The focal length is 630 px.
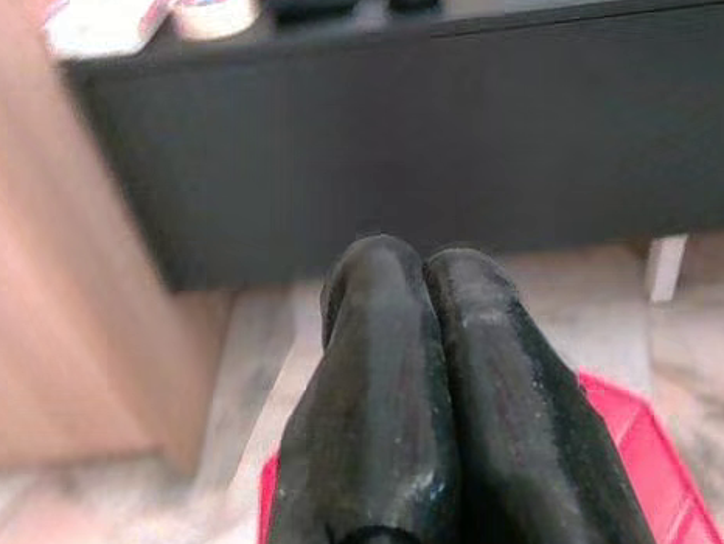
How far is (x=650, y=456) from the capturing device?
37.3 centimetres

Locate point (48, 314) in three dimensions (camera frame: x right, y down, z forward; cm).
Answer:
(-34.2, 4.6, 70.1)

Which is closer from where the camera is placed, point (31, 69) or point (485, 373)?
point (485, 373)

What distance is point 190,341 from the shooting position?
3.155 feet

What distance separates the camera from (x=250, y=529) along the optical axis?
864 millimetres

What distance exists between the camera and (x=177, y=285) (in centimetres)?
89.9

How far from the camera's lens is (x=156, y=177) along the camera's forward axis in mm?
788

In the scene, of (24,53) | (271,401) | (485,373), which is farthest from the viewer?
(271,401)

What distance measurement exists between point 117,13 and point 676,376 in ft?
2.96

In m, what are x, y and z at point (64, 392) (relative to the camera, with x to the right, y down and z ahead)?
(-0.367, 0.148, 0.793)

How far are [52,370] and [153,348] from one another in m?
0.12

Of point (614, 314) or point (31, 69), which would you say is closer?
point (31, 69)

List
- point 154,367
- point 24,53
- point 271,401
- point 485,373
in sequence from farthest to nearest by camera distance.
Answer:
point 271,401
point 154,367
point 24,53
point 485,373

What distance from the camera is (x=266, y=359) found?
3.591ft

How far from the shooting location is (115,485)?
3.112ft

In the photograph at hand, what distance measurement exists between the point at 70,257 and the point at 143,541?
0.43 meters

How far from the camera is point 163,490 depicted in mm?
928

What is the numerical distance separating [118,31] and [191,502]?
2.065ft

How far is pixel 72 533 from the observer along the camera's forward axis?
2.955 ft

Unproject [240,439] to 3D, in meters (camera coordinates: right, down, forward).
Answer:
(-0.188, 0.256, 0.977)

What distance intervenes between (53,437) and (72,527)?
0.15 metres

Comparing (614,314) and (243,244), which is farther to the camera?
(614,314)

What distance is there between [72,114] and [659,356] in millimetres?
894
